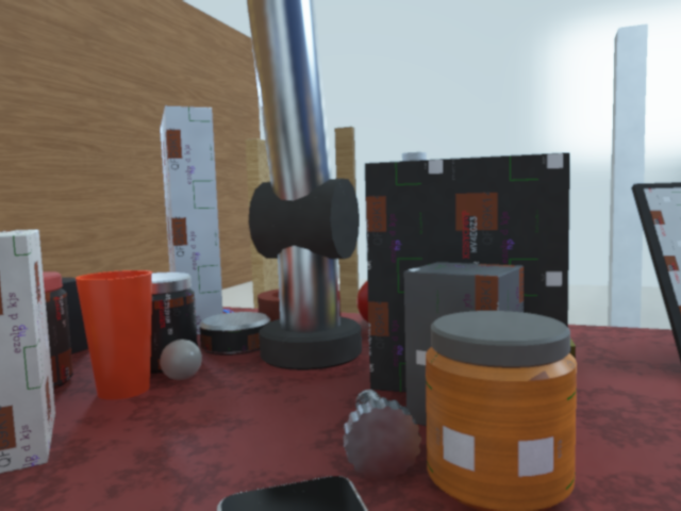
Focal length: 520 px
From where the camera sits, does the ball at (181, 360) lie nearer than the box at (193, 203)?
Yes.
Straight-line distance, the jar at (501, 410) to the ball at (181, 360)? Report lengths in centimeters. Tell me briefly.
Looks like 33.8 cm.
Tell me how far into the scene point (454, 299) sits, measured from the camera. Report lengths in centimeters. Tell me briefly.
Depth: 37.1 cm.
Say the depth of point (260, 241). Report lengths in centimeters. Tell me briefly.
Approximately 56.1 cm.
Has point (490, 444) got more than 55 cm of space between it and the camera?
No.
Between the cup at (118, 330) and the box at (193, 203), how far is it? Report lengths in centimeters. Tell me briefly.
The distance is about 26.3 cm.
